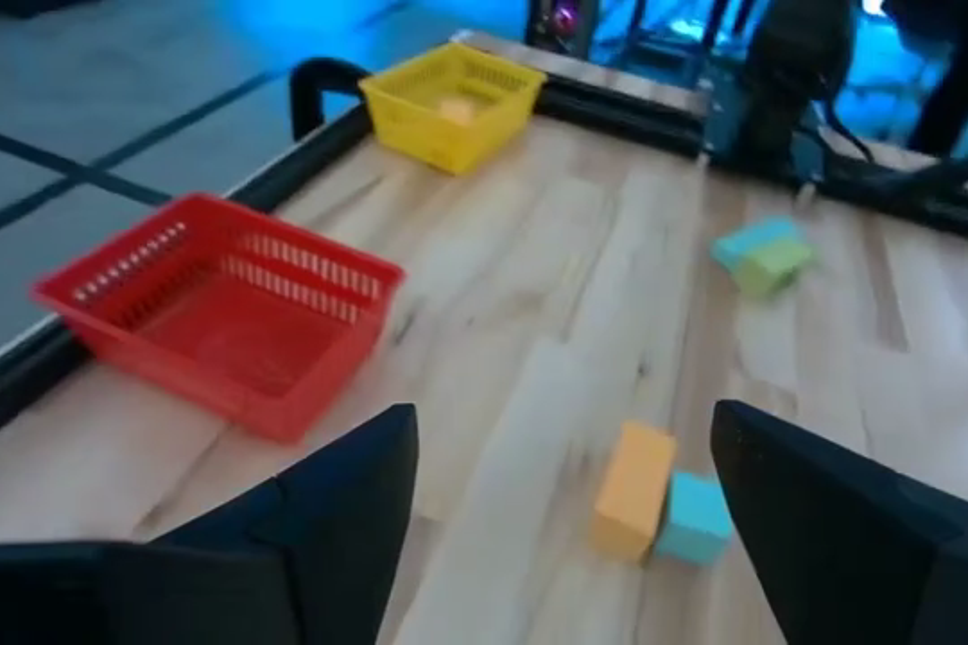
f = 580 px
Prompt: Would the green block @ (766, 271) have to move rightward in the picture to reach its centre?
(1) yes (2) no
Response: 2

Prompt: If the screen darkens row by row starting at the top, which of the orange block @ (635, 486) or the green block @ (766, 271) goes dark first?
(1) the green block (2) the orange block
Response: 1

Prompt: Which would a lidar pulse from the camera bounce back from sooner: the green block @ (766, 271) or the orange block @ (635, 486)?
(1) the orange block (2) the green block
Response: 1

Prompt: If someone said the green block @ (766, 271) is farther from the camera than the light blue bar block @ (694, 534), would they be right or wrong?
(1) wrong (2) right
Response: 2

